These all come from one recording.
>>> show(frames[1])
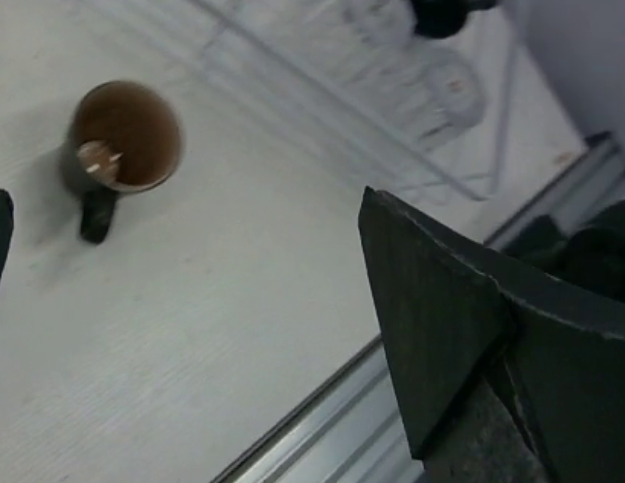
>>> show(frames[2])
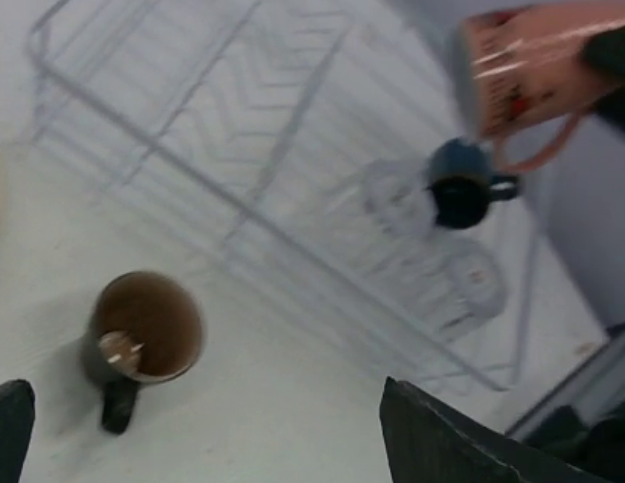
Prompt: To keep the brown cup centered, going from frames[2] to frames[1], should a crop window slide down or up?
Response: up

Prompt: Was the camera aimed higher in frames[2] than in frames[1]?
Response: yes

